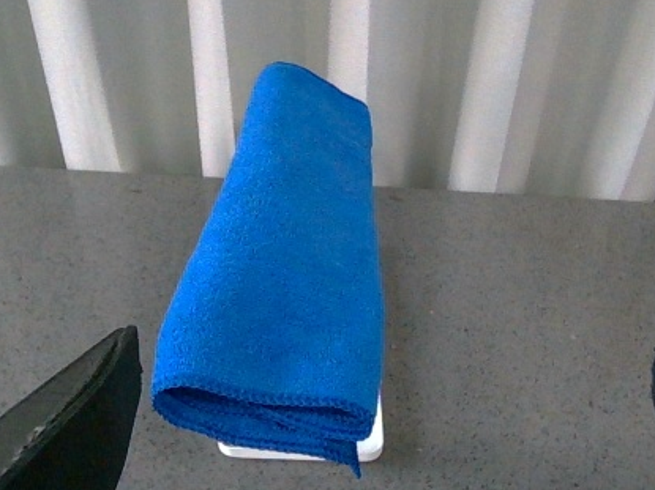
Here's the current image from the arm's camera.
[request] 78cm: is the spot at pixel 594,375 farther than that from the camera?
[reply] No.
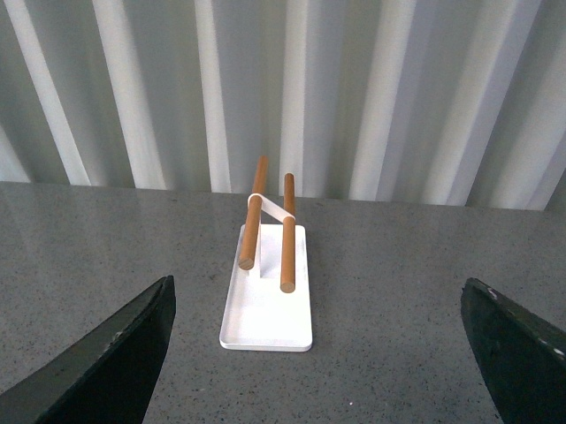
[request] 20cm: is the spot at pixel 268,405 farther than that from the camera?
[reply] Yes.
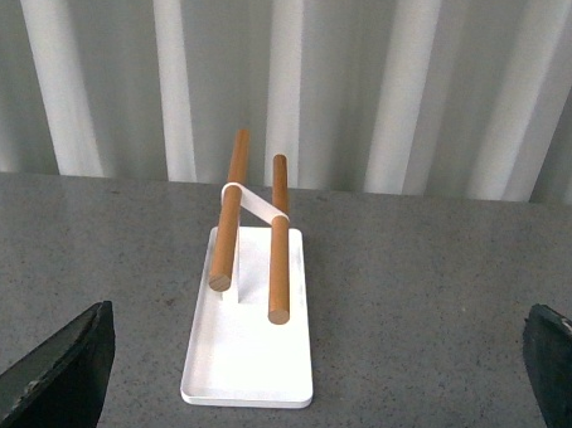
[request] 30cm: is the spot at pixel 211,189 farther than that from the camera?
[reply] Yes.
